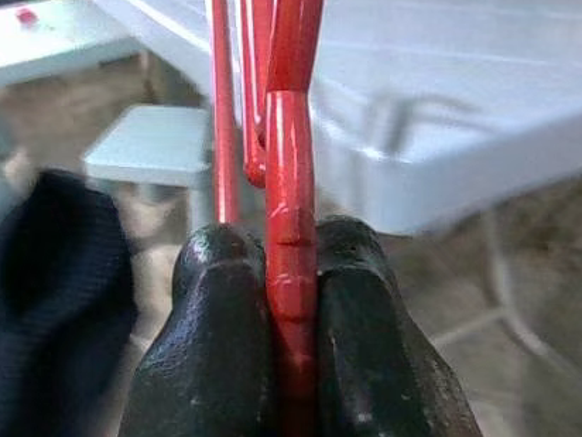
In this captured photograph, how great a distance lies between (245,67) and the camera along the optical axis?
0.375 feet

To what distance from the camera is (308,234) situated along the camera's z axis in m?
0.074

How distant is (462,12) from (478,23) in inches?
1.31

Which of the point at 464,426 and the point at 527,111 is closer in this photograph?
the point at 464,426

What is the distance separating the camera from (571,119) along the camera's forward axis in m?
0.299

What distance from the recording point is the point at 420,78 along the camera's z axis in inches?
13.52

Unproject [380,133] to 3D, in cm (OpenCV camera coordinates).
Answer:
(4.2, -4.1, 28.0)

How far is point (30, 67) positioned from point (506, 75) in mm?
1104

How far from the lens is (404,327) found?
2.67 inches

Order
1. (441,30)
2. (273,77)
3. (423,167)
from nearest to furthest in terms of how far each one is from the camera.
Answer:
(273,77), (423,167), (441,30)

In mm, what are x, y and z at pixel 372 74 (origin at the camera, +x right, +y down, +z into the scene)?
(48, -86, 348)

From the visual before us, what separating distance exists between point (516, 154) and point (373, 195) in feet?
0.232

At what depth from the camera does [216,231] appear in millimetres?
88

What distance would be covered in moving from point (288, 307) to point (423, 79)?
0.973 feet

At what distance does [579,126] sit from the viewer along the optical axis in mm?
301

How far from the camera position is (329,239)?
84 millimetres

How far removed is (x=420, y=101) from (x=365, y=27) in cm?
14.5

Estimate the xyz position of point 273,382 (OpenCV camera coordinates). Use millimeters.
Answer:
(-2, 18, 61)

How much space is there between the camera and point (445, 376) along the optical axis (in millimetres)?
65

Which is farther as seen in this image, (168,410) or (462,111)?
(462,111)

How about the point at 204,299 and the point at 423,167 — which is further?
the point at 423,167

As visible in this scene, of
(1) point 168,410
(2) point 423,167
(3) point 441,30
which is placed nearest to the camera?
(1) point 168,410
